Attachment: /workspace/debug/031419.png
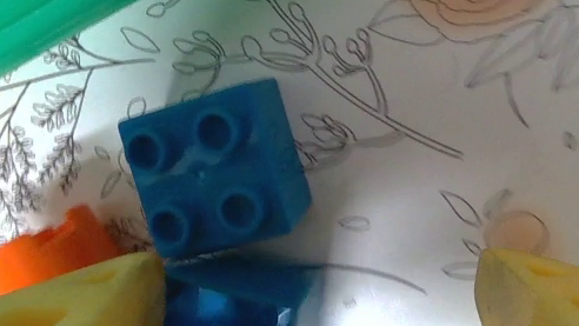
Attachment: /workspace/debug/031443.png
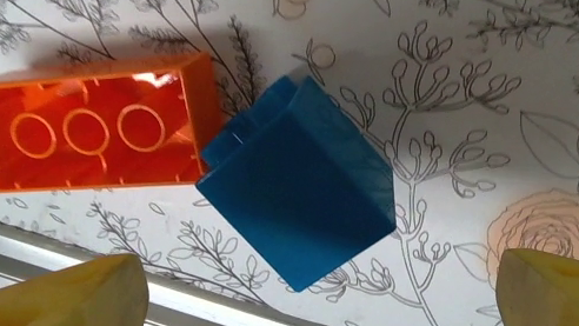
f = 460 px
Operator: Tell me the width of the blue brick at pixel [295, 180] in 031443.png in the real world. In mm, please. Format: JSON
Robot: {"result_mm": 42}
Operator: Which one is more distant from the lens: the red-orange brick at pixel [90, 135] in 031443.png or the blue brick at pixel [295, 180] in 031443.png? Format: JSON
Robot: {"result": "red-orange brick"}
